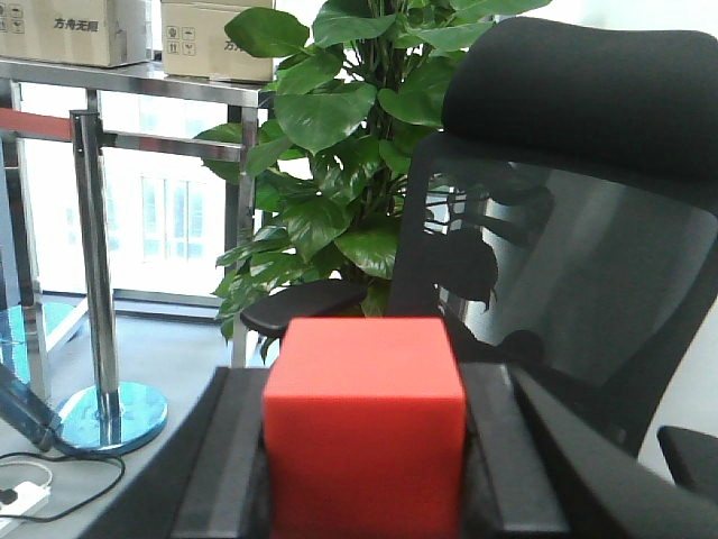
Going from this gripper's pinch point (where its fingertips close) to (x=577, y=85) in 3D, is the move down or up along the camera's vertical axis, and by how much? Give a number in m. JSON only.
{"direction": "up", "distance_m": 0.263}

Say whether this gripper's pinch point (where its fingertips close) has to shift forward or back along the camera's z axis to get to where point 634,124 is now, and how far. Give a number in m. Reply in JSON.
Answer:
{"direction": "forward", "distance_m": 0.647}

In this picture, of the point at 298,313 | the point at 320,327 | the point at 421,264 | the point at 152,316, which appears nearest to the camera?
the point at 320,327

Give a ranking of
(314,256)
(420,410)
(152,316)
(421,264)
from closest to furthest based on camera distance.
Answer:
(420,410) → (421,264) → (314,256) → (152,316)

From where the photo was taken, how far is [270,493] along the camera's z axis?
8.8 centimetres

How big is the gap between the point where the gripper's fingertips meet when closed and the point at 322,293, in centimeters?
75.3

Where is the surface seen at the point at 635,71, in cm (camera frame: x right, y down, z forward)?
(37.3, -24.2, 75.7)

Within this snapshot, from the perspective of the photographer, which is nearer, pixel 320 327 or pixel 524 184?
pixel 320 327

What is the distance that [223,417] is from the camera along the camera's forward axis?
0.311 feet

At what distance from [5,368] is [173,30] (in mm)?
853

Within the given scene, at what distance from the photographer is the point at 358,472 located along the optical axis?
0.086 metres

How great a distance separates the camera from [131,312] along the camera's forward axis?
2.207 m

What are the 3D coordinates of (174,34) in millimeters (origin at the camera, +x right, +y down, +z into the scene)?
(-431, -504, 1300)

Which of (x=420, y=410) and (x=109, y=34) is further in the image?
(x=109, y=34)

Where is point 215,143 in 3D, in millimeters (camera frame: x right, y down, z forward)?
(-353, -264, 1368)

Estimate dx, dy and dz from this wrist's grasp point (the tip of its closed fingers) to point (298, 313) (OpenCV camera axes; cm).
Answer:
(-8.7, 6.2, 67.8)

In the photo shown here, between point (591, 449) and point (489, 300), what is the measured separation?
2.800ft

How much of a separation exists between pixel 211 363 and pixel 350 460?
1.956 m

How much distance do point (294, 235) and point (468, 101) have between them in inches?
18.81

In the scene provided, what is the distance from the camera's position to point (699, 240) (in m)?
0.744

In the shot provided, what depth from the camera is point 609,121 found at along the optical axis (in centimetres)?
78.2

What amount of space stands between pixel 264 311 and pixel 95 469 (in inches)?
37.39

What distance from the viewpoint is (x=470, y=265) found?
0.912 meters

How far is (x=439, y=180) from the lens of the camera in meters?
0.896

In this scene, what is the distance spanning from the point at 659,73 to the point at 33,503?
150.6 centimetres

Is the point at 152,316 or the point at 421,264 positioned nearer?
the point at 421,264

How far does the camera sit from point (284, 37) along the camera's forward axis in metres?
1.244
